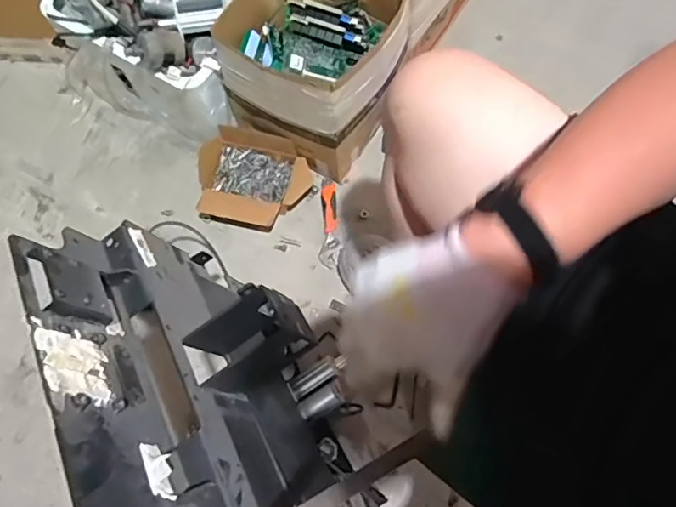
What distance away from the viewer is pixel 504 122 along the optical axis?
0.510m

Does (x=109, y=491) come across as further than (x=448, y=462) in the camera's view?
No

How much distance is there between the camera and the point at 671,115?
0.350 m

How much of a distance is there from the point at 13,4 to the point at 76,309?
860 millimetres

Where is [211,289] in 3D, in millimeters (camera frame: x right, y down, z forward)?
(-185, 53, 767)

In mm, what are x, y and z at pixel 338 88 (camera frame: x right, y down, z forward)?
(1, -254, 808)

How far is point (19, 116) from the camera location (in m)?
1.226

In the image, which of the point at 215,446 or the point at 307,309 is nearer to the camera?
the point at 215,446

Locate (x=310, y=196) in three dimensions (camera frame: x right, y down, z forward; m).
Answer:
(-0.055, -0.114, 1.034)

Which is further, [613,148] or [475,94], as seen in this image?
[475,94]

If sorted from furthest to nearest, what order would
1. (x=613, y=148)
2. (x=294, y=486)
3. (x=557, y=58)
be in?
(x=557, y=58) > (x=294, y=486) > (x=613, y=148)

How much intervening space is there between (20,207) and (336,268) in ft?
2.256

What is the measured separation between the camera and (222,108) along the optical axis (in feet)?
3.245

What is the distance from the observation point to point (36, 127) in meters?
1.211

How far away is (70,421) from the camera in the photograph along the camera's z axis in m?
0.426

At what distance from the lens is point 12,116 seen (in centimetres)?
123.1

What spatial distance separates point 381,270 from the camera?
1.289 ft

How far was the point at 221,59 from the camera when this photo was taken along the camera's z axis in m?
0.911

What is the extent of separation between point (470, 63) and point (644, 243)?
23.5 cm

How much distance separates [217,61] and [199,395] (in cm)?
62.3

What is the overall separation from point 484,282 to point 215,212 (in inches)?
28.60

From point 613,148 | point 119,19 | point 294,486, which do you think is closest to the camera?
point 613,148
